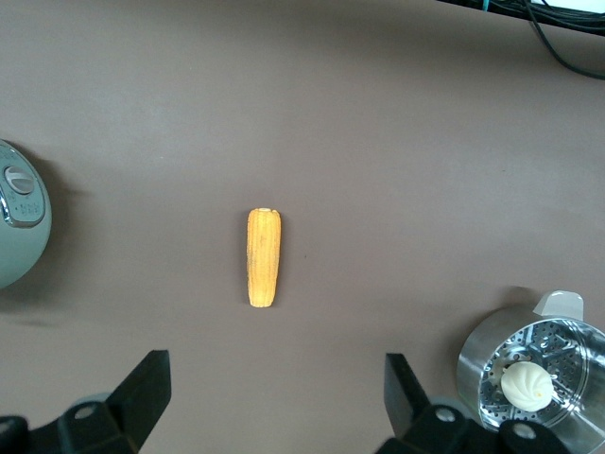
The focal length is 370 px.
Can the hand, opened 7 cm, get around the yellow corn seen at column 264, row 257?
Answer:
yes
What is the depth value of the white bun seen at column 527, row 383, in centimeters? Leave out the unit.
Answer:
59.3
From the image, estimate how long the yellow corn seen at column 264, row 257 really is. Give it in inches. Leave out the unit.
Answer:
6.1
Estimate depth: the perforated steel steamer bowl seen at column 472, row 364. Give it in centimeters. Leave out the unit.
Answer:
58.3
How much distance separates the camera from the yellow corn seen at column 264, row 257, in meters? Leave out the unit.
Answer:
0.556
